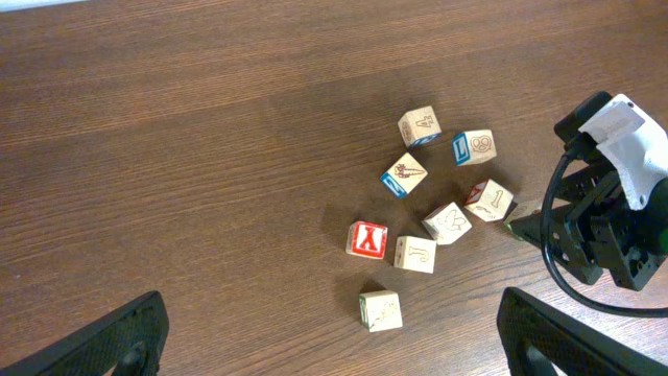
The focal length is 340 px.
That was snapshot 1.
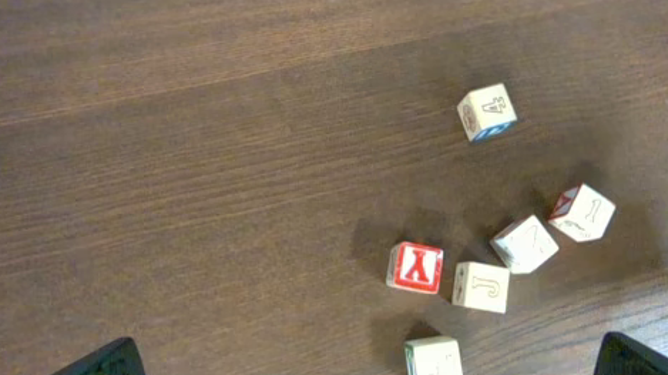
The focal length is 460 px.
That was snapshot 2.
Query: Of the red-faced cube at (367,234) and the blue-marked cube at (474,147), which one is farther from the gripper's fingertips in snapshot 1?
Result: The blue-marked cube
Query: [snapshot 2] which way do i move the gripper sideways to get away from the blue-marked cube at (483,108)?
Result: Left
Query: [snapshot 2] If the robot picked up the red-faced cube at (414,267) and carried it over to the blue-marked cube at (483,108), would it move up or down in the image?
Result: Up
